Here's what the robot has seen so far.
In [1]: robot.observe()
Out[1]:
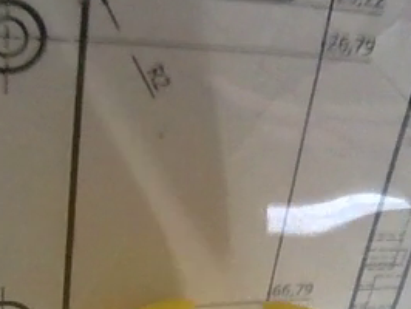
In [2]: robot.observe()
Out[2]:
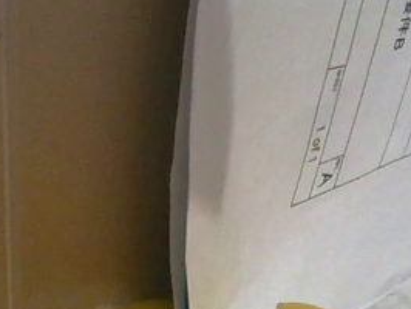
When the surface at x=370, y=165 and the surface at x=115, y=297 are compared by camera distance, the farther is the surface at x=370, y=165.
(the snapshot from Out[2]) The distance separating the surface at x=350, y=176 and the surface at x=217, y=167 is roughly 0.039 meters.
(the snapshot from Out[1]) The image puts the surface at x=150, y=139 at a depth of 0.077 meters.
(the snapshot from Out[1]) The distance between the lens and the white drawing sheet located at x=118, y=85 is 0.072 meters.
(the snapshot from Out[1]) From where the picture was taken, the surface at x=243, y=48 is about 0.075 meters away.
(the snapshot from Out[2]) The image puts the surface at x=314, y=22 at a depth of 0.085 meters.
